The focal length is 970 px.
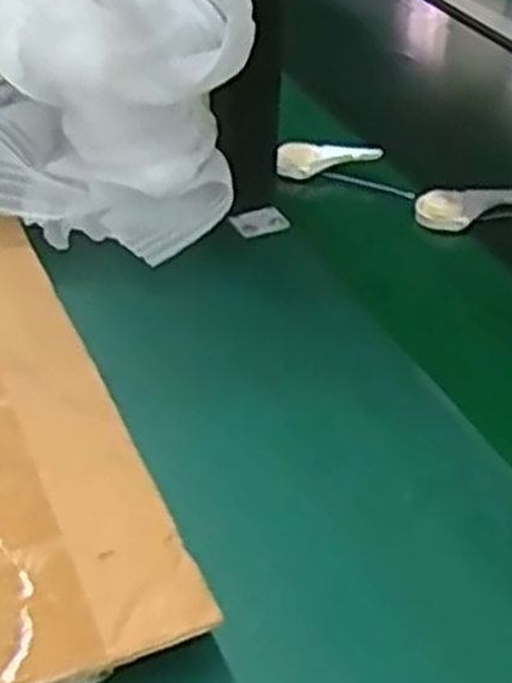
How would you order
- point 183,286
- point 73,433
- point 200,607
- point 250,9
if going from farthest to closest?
point 183,286 > point 250,9 > point 73,433 > point 200,607

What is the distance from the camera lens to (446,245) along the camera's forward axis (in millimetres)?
752

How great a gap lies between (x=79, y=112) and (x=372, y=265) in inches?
9.53

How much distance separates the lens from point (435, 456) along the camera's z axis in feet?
1.911

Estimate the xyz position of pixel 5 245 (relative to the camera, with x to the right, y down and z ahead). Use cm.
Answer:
(-17.2, -6.6, 67.0)

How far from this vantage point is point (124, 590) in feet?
1.513

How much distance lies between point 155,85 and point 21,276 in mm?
156

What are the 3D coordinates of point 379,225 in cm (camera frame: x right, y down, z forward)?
(10.0, -9.4, 78.1)

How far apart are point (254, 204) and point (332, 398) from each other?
0.208 metres

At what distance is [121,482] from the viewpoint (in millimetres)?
505

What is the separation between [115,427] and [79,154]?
26.0 cm

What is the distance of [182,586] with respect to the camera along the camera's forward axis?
46.6 cm

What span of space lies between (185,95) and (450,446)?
0.291m

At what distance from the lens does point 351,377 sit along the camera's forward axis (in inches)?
25.04

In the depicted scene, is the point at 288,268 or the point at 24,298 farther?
the point at 288,268

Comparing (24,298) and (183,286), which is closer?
(24,298)

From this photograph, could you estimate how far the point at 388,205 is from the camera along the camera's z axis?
810 mm

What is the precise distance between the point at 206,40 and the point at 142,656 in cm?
39.1

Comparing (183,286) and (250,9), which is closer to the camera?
(250,9)

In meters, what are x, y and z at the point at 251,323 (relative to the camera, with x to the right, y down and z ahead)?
(-0.003, -0.013, 0.671)

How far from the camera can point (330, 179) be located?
2.767 ft

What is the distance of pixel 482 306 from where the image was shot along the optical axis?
2.339 ft

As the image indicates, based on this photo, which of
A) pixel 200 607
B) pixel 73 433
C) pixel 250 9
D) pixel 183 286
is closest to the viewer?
pixel 200 607
